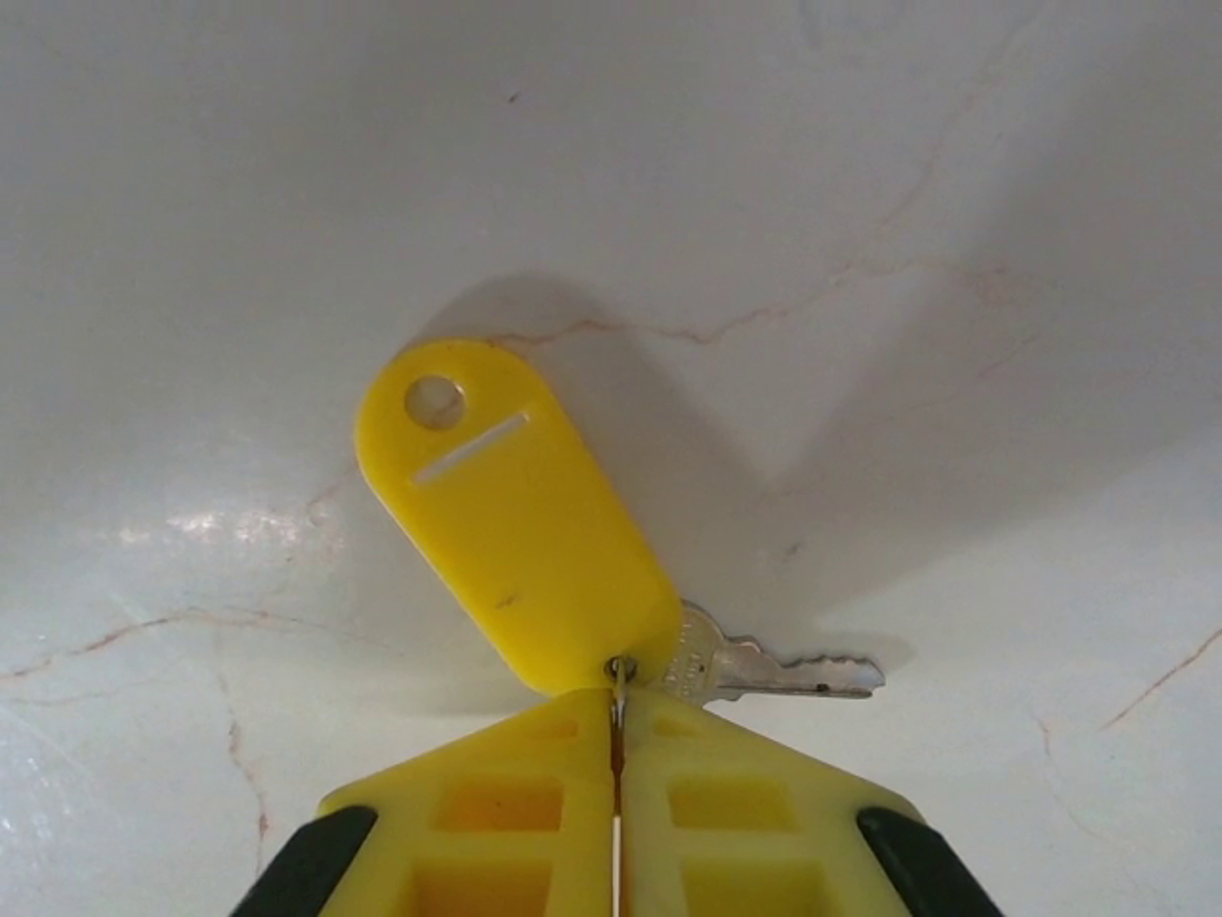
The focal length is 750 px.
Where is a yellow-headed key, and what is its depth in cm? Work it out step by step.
Position in the image: (472, 457)
Edges: (443, 580), (596, 465)
Apparent size = sqrt((596 - 443)^2 + (580 - 465)^2) = 191 px
Real size ≈ 2.2 cm
Distance = focal length * real size / apparent size = 750 * 2.2 / 191 = 8.6 cm
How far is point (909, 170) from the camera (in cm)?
7.4
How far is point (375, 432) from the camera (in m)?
0.079
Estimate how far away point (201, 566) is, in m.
0.085
